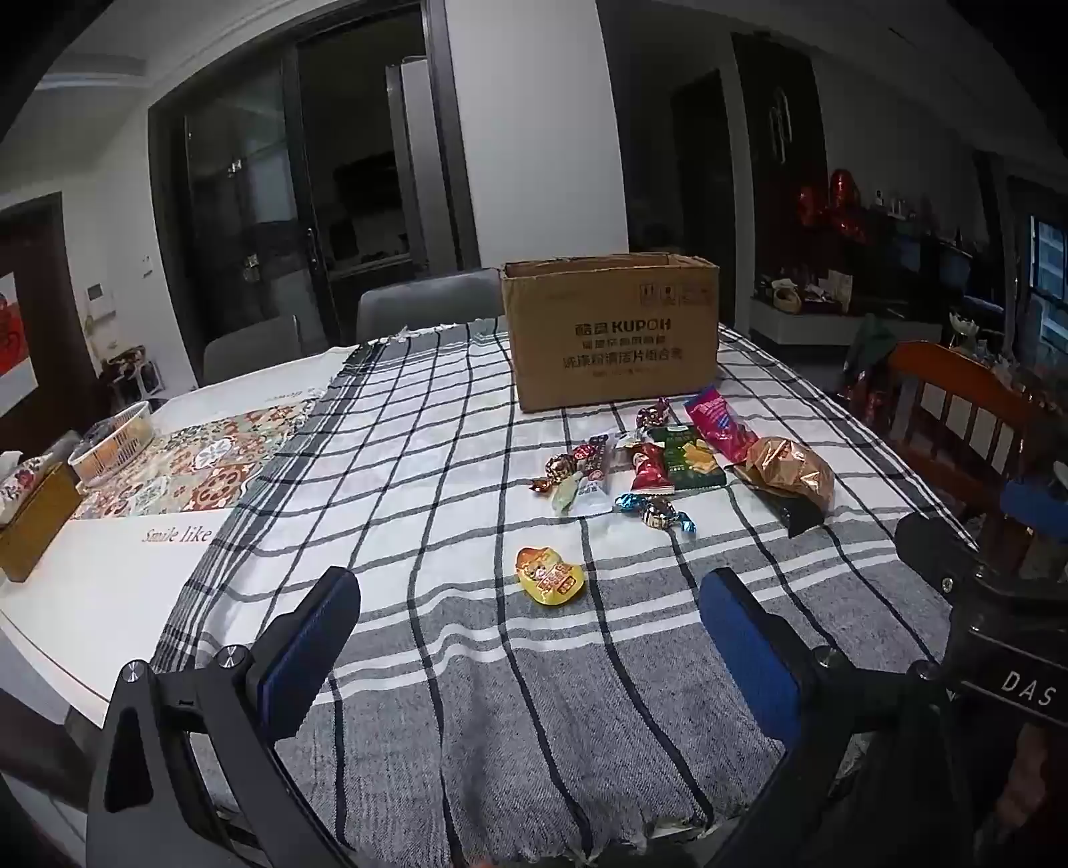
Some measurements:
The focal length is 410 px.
> Along a one-metre shelf, which could you line up fewer of, end to end: the yellow packet @ (x=551, y=576) or the open cardboard box @ (x=611, y=334)?
The open cardboard box.
> If a robot planned a grasp for the open cardboard box @ (x=611, y=334) assuming it was the size of the yellow packet @ (x=551, y=576), would it underestimate or overestimate the object's width?
Underestimate.
> A card covers exactly one half of the image, left or right. Which half must it be if the part of the gold-brown bag @ (x=791, y=471) is hidden?
Right.
> To put the pink bag @ (x=721, y=424) at the image centre by turning the camera, should the camera turn right or left?
Right.
